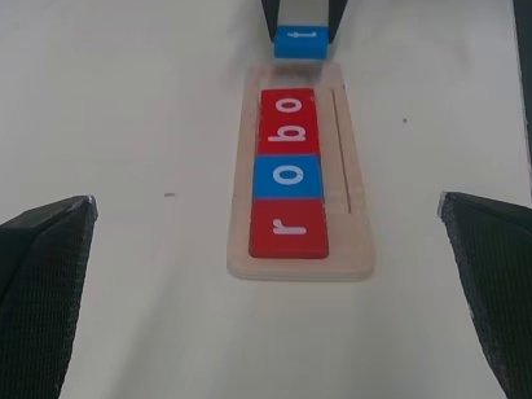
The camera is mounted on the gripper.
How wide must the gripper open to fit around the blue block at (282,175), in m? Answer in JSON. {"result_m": 0.031}
